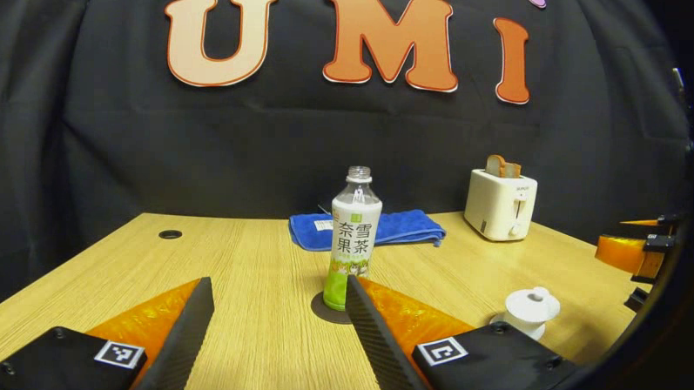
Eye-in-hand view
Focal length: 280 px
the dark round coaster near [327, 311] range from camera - 39 centimeters
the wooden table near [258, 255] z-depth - 55 centimeters
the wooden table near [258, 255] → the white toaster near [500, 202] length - 59 centimeters
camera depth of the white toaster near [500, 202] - 64 centimeters
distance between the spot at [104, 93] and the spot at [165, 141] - 29 centimeters
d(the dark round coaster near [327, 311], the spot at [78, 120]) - 94 centimeters
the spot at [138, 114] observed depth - 59 centimeters
